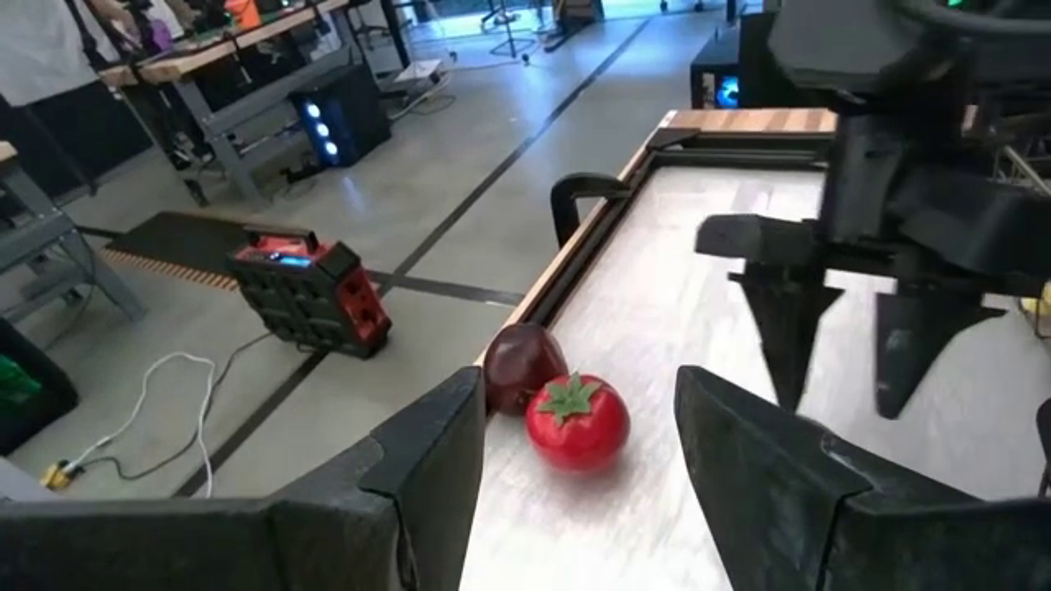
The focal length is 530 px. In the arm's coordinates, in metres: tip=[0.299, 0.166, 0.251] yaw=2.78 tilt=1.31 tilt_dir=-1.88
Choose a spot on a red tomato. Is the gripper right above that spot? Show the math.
Red tomato: at (577, 417)
Going straight down, the gripper lands: below the image
Offset right in the image ≈ -0.018 m
Offset up in the image ≈ 0.162 m
Image right, in the arm's axes = (cos(yaw), sin(yaw)) = (cos(2.78), sin(2.78)) = (-0.935, 0.354)
Image up, in the arm's axes = (-sin(yaw), cos(yaw)) = (-0.354, -0.935)
Move = offset right * image right + offset up * image up = -0.018 * (-0.935, 0.354) + 0.162 * (-0.354, -0.935) = (-0.041, -0.158) m
New position = tip + move = (0.299, 0.166) + (-0.041, -0.158) = (0.258, 0.008) m
Length of the move = sqrt((-0.041)^2 + (-0.158)^2) = 0.163 m
Lined up (within 0.02 m)? 0.163 >= 0.02, so no
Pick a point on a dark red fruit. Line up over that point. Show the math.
Dark red fruit: at (524, 365)
Going straight down, the gripper lands: below the image
Offset right in the image ≈ -0.053 m
Offset up in the image ≈ 0.223 m
Image right, in the arm's axes = (cos(yaw), sin(yaw)) = (cos(2.78), sin(2.78)) = (-0.935, 0.354)
Image up, in the arm's axes = (-sin(yaw), cos(yaw)) = (-0.354, -0.935)
Move = offset right * image right + offset up * image up = -0.053 * (-0.935, 0.354) + 0.223 * (-0.354, -0.935) = (-0.029, -0.227) m
New position = tip + move = (0.299, 0.166) + (-0.029, -0.227) = (0.270, -0.061) m
Length of the move = sqrt((-0.029)^2 + (-0.227)^2) = 0.229 m
Lined up before moving (within 0.02 m)? 0.229 >= 0.02, so no
